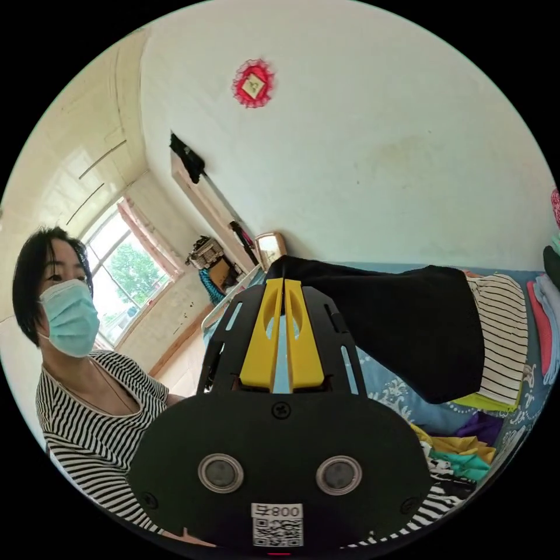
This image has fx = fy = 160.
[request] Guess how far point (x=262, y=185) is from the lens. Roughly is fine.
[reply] Point (x=262, y=185) sits about 0.9 m away.
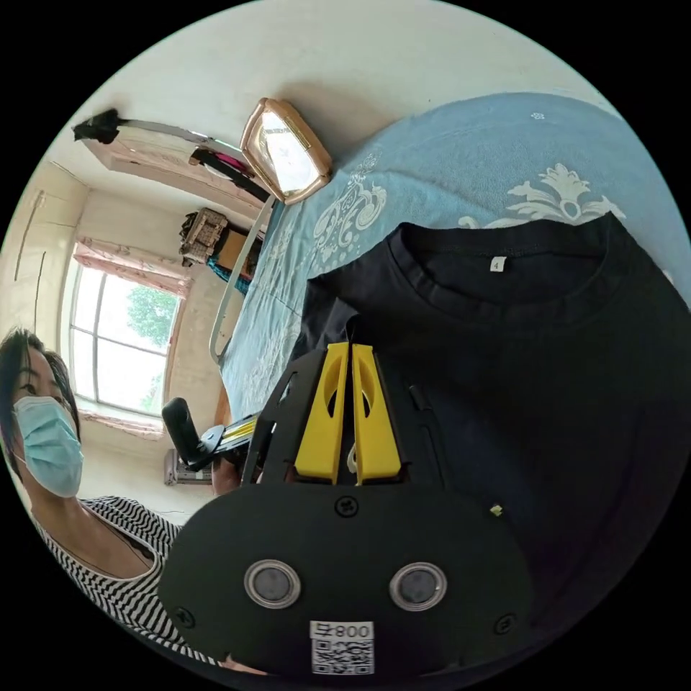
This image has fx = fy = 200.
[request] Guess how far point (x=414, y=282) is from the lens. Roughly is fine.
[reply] Point (x=414, y=282) sits about 0.2 m away.
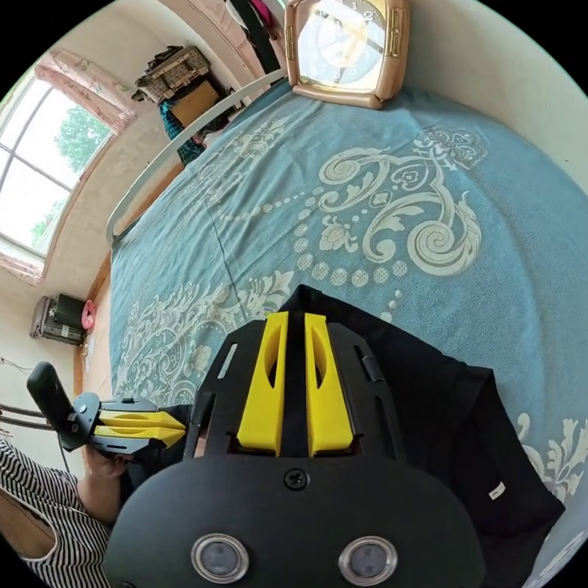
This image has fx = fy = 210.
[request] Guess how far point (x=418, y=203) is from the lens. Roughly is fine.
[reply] Point (x=418, y=203) sits about 0.2 m away.
